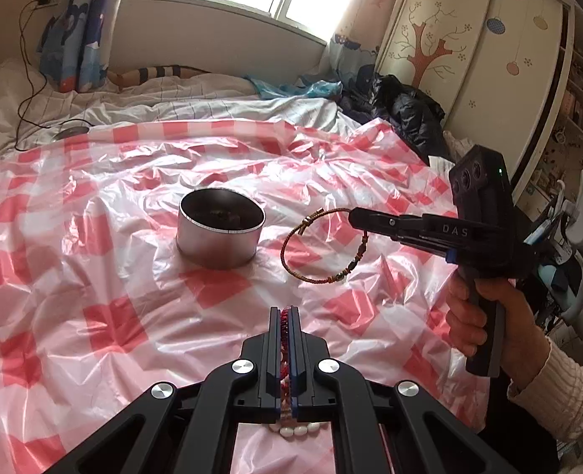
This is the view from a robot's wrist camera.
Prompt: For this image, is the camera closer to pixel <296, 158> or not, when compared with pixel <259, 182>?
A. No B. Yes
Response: A

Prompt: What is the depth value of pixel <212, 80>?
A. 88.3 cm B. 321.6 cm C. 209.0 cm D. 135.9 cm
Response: A

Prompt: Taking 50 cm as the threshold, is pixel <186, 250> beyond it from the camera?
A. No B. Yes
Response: A

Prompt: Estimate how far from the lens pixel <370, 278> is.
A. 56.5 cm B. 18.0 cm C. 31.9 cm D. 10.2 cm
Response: C

